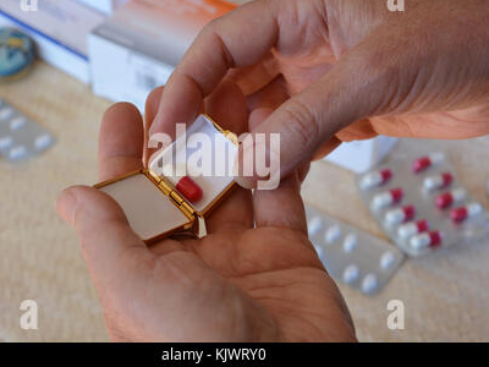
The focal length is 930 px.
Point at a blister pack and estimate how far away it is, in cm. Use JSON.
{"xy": [352, 253], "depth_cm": 57.8}
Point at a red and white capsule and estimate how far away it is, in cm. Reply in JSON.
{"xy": [426, 240], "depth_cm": 57.1}
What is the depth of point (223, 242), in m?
0.474
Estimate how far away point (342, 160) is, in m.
0.622
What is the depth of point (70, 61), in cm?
66.8
